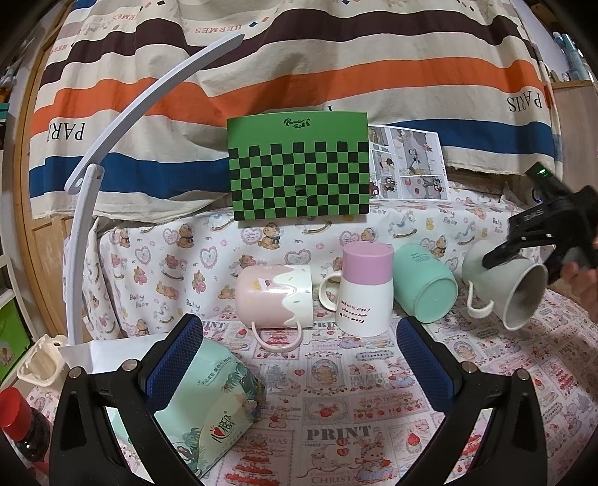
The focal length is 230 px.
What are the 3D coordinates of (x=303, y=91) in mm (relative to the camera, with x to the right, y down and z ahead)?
(10, -271, 329)

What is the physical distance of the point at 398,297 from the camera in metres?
0.290

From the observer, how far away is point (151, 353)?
72 millimetres

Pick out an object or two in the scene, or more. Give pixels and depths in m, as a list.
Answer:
- mint mug (426,288): 0.249 m
- checkered board (299,168): 0.267 m
- tissue pack (209,404): 0.140 m
- pink-and-white mug (275,299): 0.261 m
- upside-down pink-and-white cup (366,292): 0.258 m
- printed tablecloth (336,393): 0.189 m

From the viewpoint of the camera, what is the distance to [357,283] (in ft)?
0.858

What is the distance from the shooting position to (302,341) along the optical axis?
0.272 metres

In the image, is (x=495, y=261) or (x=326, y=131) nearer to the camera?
(x=495, y=261)

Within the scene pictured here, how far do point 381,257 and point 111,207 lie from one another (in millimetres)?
403

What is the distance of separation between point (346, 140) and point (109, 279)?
1.518 ft

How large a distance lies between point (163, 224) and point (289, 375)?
0.921ft

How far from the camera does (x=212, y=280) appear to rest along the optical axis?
32.2cm

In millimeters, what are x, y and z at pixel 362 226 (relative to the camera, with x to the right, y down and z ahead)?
(89, -32, 309)

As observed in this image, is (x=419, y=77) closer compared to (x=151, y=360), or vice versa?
(x=151, y=360)

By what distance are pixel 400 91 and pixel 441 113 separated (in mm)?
104

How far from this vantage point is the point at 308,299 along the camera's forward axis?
26.0 cm

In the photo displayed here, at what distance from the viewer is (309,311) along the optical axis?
0.262 m

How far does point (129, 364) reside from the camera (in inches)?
2.51

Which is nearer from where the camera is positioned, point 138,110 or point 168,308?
point 138,110
